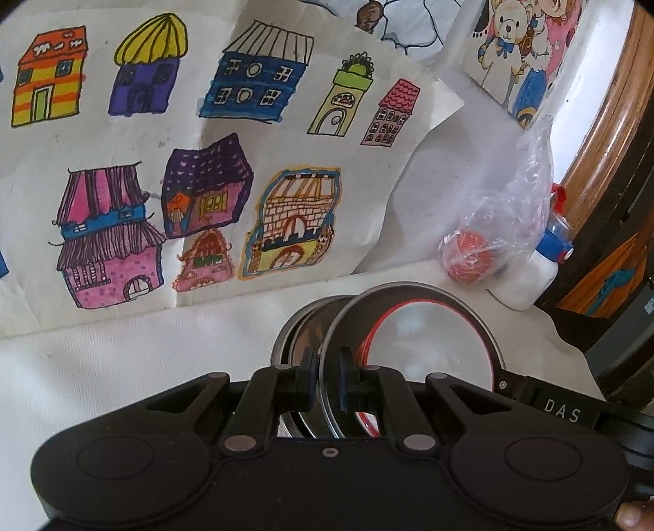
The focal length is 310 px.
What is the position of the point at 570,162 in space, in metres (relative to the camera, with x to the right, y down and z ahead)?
(0.408, -0.203, 0.368)

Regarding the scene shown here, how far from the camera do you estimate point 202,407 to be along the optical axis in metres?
0.072

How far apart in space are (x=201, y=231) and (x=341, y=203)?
0.119 m

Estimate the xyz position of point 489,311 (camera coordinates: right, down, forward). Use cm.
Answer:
(22.1, 4.0, 38.3)

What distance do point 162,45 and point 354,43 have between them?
11.5 cm

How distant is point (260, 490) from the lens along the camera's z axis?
0.151 ft

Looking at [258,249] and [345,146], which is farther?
[258,249]

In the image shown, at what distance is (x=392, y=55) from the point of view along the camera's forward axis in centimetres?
16.7

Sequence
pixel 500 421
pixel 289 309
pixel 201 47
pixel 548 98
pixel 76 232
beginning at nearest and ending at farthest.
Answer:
pixel 500 421 < pixel 201 47 < pixel 76 232 < pixel 289 309 < pixel 548 98

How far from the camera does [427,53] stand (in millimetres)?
177

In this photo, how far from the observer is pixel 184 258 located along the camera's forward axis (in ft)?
0.648

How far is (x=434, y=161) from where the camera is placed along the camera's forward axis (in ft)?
0.935

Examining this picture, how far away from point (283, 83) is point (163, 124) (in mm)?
72

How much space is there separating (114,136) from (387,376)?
167 mm

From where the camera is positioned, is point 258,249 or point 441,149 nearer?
point 258,249

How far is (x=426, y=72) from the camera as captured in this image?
0.187 m

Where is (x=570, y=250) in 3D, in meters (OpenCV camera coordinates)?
(0.345, -0.046, 0.335)

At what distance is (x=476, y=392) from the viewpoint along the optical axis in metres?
0.081

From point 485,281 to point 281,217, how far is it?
0.330m

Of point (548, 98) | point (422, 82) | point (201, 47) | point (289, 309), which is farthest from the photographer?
point (548, 98)

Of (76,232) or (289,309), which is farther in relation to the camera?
(289,309)

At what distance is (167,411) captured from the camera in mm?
74

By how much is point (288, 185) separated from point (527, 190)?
0.293 meters
